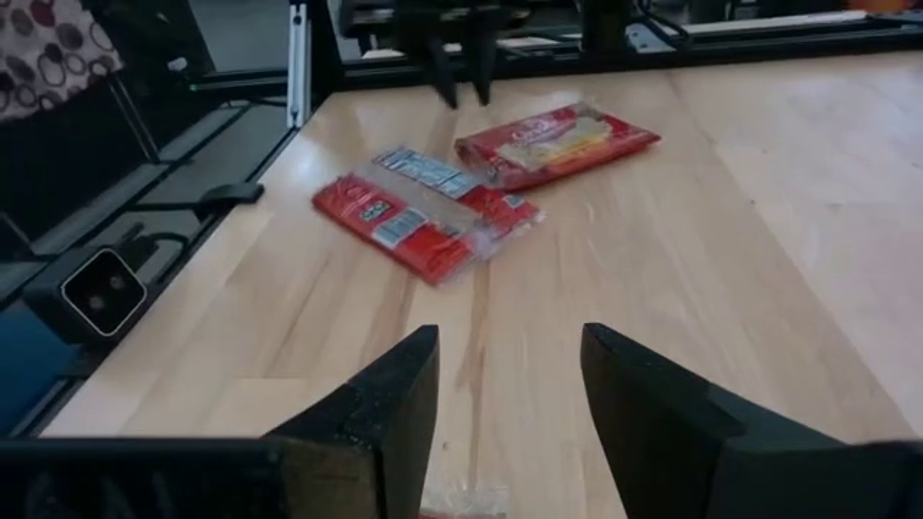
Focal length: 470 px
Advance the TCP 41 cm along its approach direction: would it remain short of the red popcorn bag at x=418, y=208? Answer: No.
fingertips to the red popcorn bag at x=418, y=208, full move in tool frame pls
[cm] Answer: Left 4.4 cm, down 2.8 cm, forward 24.1 cm.
